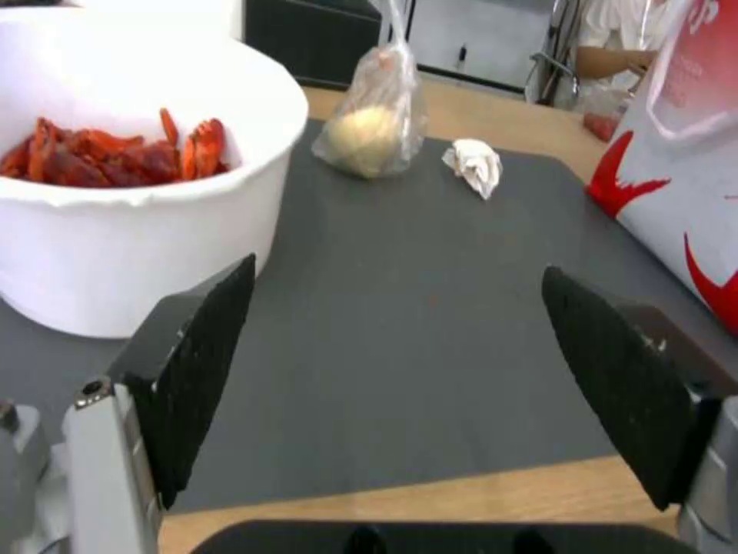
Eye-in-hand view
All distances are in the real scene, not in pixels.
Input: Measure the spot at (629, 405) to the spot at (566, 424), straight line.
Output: 0.197 meters
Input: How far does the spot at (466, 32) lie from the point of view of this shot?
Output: 2.902 meters
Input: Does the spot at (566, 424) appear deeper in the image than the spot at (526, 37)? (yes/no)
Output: No
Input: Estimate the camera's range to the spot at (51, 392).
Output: 0.194 meters
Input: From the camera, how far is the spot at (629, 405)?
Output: 0.089 meters
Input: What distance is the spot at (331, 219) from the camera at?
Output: 0.366 meters
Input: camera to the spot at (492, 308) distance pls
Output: 0.329 meters
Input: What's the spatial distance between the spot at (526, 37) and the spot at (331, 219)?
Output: 3.297 meters
